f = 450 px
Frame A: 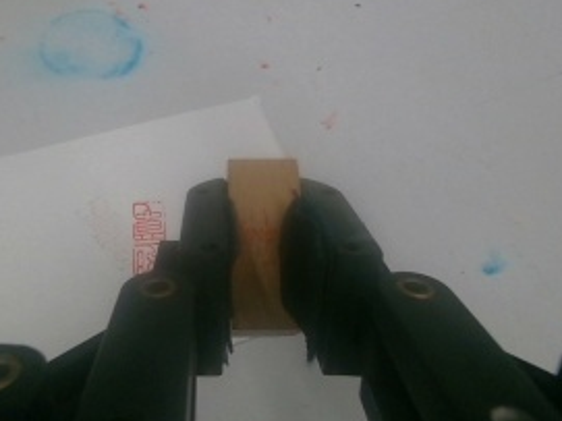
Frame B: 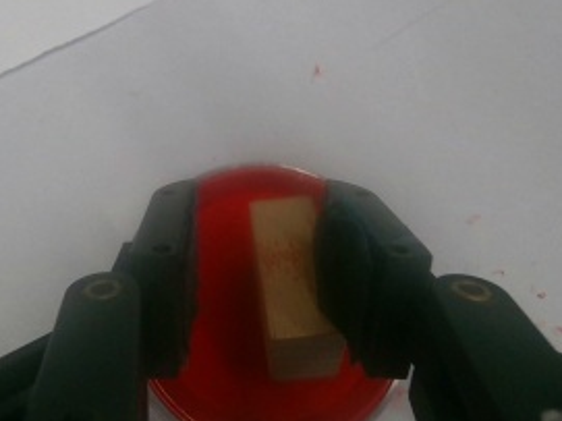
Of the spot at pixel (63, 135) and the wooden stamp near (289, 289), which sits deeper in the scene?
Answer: The more distant is the spot at pixel (63, 135).
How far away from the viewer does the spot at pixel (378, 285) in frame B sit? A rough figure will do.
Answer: Estimated at 78 mm.
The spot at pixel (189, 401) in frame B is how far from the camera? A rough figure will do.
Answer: That's 110 mm.
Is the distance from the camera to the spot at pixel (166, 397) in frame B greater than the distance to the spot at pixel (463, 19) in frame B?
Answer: no
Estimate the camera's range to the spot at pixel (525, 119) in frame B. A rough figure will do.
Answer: Looks like 176 mm.
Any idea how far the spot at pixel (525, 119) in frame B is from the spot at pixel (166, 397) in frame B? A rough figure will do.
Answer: Straight line: 157 mm.
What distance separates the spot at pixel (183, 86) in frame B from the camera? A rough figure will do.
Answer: It's about 152 mm away.
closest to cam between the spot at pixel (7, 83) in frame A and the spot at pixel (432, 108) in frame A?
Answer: The nearer one is the spot at pixel (7, 83) in frame A.
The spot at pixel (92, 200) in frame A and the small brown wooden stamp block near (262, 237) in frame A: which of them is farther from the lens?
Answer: My answer is the spot at pixel (92, 200) in frame A.
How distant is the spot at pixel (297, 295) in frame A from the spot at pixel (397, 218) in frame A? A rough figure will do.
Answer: Around 126 mm.
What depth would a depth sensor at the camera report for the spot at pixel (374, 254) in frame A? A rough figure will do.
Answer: 81 mm.
